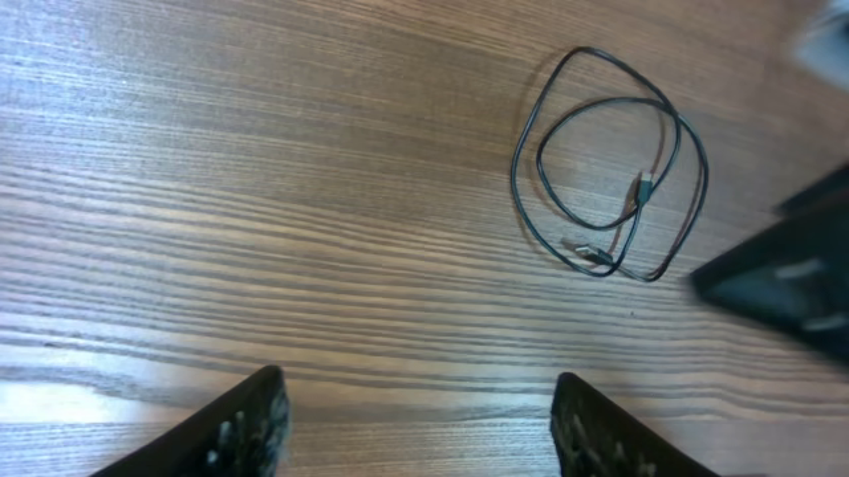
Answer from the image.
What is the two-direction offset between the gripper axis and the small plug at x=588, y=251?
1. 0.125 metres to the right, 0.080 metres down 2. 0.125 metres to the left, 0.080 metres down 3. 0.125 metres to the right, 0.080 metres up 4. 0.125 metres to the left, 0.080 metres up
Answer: 1
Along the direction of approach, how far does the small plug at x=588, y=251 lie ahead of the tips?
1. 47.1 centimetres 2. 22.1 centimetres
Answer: 2
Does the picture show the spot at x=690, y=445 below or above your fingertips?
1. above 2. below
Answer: 2
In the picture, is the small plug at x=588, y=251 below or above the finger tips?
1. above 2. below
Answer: 1
